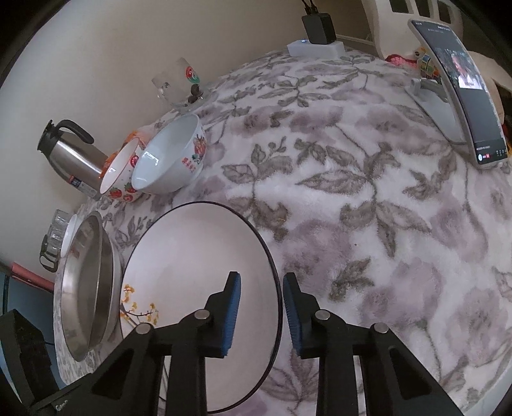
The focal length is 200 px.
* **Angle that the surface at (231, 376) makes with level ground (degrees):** 35 deg
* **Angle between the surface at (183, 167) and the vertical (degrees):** 17 deg
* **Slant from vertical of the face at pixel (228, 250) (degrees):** 62 deg
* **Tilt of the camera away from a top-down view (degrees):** 38 deg
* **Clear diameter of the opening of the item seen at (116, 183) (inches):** 4.3 inches
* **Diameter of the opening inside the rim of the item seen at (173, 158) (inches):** 4.3 inches
